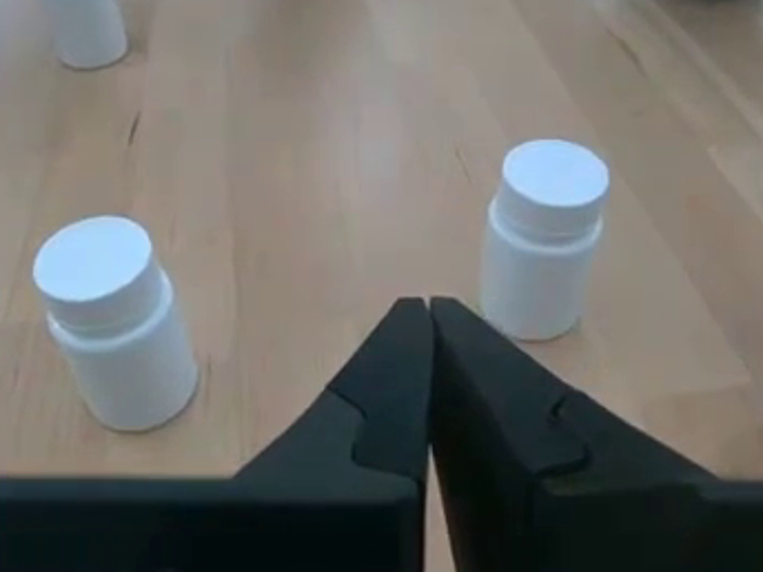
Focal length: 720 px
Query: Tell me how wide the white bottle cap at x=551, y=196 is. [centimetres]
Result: About 3.4 cm.
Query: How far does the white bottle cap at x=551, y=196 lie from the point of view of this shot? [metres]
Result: About 0.237 m.
